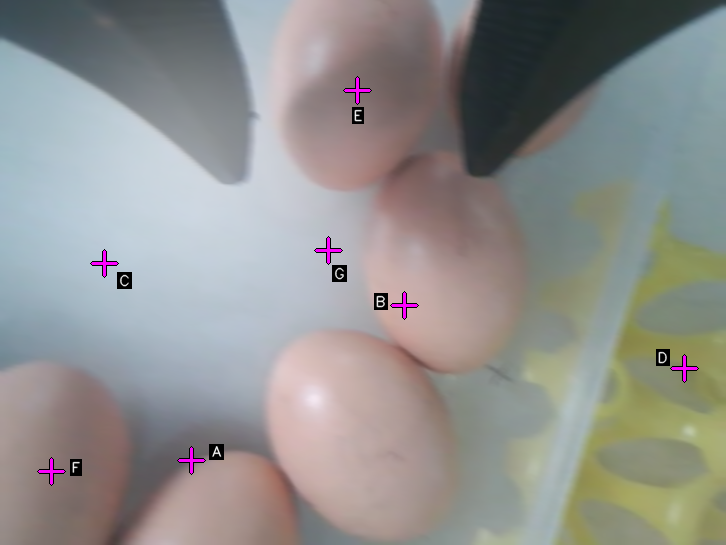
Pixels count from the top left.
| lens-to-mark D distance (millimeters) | 174 |
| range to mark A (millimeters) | 162 |
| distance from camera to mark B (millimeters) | 139 |
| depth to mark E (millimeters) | 126 |
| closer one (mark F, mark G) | mark F |
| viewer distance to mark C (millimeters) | 157 |
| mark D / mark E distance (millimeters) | 130 |
